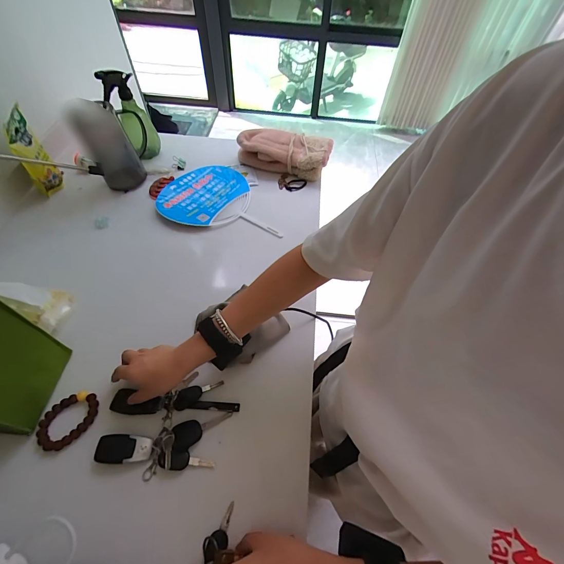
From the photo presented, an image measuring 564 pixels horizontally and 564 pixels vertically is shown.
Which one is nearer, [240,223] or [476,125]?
[476,125]

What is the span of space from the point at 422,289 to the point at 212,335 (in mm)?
276

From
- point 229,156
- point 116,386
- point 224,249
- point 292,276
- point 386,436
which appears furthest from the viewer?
point 229,156

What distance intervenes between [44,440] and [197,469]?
0.222m

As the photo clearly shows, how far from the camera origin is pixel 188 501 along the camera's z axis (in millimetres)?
399

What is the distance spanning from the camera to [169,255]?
2.212ft

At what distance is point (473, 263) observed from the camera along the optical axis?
0.736 feet

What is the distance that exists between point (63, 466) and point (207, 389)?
0.208 m

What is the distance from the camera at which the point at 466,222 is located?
0.758 feet

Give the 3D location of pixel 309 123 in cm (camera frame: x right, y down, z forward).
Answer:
(24.3, -137.3, 262.4)

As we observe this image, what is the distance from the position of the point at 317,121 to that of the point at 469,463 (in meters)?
2.848

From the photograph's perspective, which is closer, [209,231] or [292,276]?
[292,276]

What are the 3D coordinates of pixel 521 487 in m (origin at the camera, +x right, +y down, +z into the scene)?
(0.149, 0.128, 0.188)

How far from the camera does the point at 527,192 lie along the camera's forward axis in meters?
0.189

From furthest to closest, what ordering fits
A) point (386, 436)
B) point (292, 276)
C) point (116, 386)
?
point (116, 386) > point (292, 276) > point (386, 436)

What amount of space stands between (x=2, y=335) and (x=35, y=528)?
243 millimetres

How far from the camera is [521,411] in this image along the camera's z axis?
0.639ft

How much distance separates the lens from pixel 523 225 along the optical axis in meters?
0.190

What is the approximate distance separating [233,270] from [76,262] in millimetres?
330

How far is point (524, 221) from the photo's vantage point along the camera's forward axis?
19.0 cm

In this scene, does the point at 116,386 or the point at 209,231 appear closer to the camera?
the point at 116,386

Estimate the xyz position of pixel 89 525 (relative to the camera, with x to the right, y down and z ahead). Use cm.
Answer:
(-24.0, 30.3, 37.6)

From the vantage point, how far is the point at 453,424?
0.240 metres
